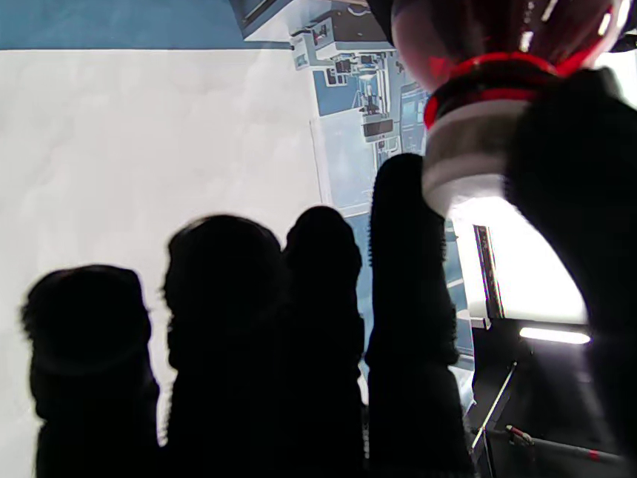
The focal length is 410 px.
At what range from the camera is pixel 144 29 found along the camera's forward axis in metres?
0.547

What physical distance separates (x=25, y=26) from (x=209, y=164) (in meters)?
0.291

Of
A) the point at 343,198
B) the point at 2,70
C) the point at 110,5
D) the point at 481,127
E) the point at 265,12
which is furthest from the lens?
the point at 343,198

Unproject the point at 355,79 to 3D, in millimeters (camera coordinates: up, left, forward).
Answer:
(362, -80, 925)

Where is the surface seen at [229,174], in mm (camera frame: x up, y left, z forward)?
(109, 150, 671)

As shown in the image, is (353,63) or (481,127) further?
(353,63)

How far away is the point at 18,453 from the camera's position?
17.21 inches

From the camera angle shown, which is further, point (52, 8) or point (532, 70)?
point (52, 8)

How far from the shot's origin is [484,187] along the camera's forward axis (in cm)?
9.0

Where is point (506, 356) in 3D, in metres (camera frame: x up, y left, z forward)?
(-0.951, -1.502, 3.421)

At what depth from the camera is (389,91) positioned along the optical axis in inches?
40.73

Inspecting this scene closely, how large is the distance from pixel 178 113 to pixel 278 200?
0.242 metres

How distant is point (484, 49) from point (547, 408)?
3694 millimetres

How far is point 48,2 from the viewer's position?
0.458 meters

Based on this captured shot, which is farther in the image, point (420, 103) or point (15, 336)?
point (420, 103)

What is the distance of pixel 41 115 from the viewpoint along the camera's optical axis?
45.6 cm

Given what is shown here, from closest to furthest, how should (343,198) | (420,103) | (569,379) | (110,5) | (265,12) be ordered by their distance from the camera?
(110,5) < (265,12) < (343,198) < (420,103) < (569,379)

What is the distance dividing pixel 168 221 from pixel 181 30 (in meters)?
0.290

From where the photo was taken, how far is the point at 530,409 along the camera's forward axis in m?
3.226

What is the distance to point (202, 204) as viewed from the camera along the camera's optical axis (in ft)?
2.070

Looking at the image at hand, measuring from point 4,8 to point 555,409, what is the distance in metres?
3.712

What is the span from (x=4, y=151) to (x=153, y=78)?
224 millimetres

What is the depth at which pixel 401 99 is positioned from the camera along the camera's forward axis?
42.53 inches
